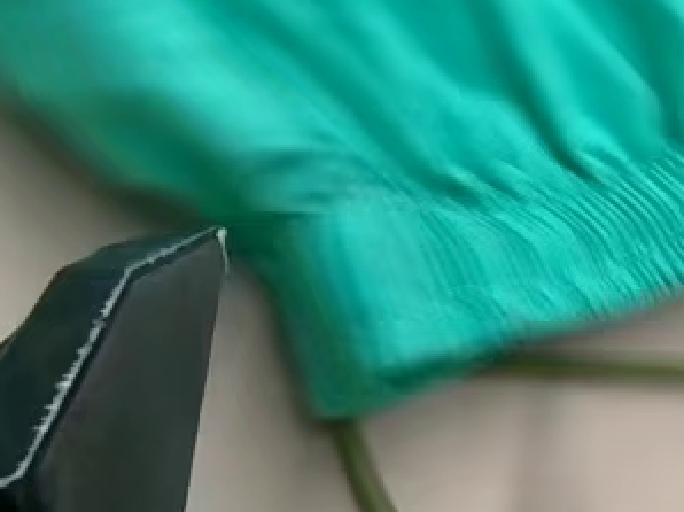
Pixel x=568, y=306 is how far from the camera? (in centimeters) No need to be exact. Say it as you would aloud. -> Fourteen centimetres.
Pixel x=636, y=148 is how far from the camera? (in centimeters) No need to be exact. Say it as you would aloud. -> Sixteen centimetres.
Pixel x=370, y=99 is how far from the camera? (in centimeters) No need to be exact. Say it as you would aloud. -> Fourteen centimetres.
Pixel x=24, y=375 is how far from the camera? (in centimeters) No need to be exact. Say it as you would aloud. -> Seven centimetres.
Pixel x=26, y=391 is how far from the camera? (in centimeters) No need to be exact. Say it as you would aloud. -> Seven centimetres.
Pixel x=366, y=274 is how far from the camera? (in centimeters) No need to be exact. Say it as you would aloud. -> Thirteen centimetres.
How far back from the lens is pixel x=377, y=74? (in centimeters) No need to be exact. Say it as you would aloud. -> Fourteen centimetres.
